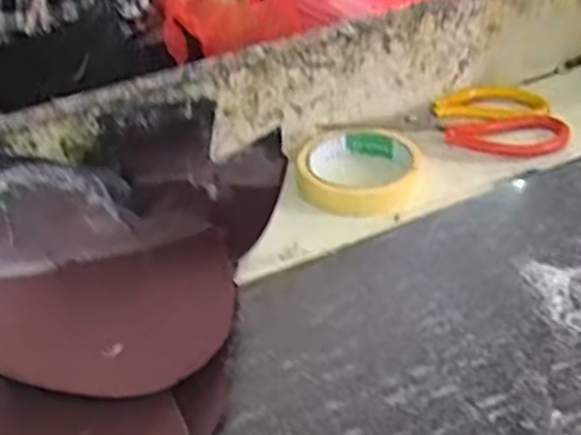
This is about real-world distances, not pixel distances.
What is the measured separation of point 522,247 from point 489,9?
23.4cm

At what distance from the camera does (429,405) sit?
38.0cm

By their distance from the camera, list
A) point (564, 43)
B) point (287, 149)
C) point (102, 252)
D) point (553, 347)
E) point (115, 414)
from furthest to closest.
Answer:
point (564, 43)
point (287, 149)
point (102, 252)
point (553, 347)
point (115, 414)

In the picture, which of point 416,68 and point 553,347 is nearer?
point 553,347

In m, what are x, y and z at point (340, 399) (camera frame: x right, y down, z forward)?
(0.026, 0.095, 0.387)

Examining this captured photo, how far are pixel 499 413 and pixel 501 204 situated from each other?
0.176m

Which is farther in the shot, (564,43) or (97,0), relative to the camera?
(97,0)

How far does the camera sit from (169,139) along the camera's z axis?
524 mm

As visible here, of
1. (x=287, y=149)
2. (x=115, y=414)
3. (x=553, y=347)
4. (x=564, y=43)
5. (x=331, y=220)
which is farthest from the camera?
(x=564, y=43)

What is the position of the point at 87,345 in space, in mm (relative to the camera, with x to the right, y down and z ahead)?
(-108, 68, 390)

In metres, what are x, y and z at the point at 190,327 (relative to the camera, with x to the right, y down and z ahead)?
(-0.057, 0.063, 0.419)

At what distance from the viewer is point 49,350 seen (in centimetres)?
38.3

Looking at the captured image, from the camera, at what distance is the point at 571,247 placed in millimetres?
467

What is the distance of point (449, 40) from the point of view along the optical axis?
611 mm

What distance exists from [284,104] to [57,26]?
723mm

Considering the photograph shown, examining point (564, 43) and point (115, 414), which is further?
point (564, 43)

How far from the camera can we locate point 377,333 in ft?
1.382

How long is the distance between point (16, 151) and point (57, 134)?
29 millimetres

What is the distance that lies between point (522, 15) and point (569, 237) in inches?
9.62

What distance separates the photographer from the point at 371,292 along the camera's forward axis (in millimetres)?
448

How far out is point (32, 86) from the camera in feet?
3.831

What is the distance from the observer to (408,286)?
0.448m

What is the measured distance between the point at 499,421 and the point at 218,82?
0.994 feet
